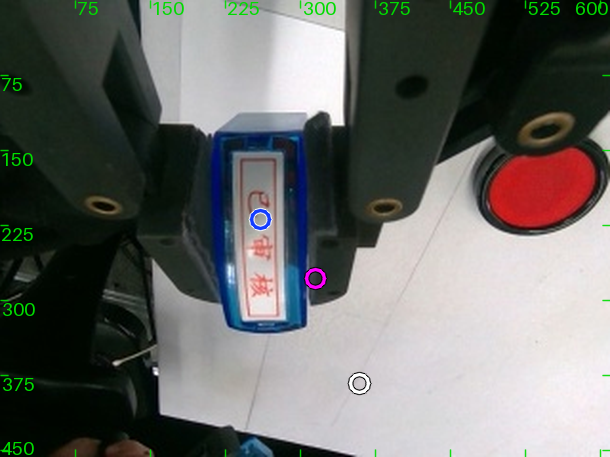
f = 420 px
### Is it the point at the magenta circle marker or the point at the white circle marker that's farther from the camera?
point at the white circle marker

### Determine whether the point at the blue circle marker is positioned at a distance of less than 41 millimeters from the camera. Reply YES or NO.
NO

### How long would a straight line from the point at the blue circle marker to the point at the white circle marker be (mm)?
359

